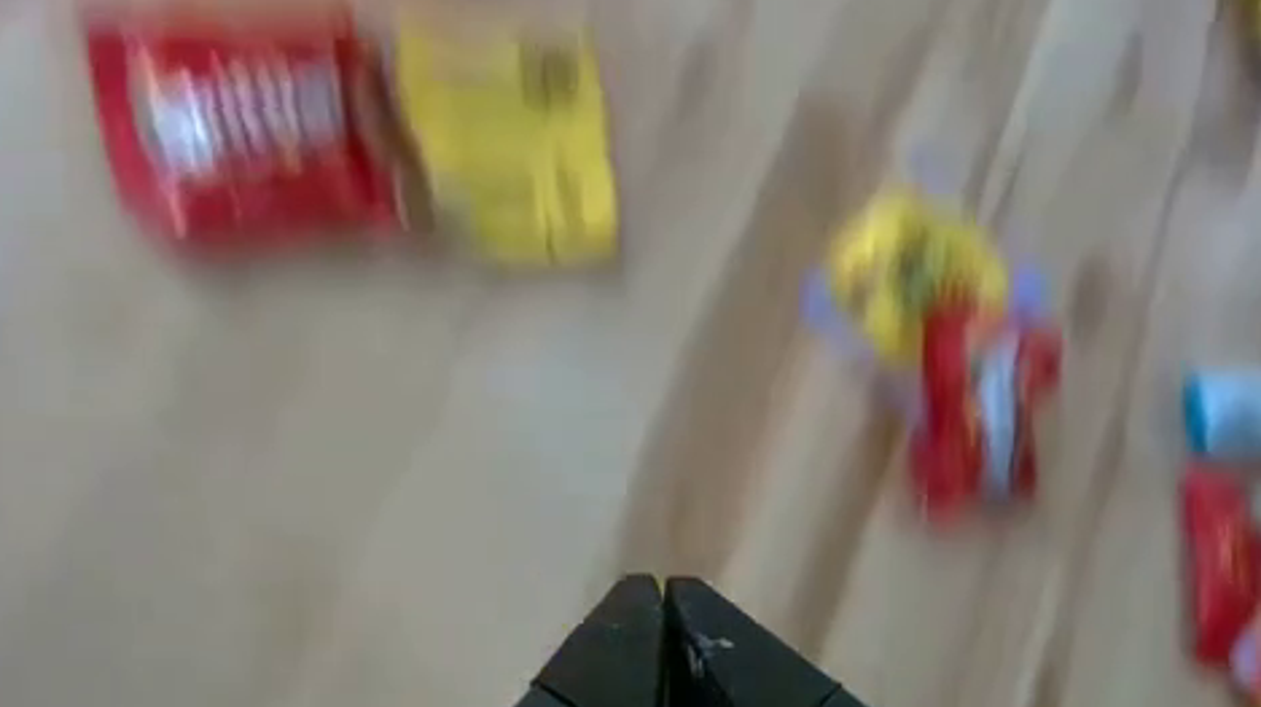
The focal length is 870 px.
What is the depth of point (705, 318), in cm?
30.0
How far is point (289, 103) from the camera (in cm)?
25.1
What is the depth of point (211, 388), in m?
0.242
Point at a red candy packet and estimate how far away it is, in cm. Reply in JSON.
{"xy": [993, 353], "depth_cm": 31.0}
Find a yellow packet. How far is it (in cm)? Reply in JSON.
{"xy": [504, 100], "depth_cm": 27.7}
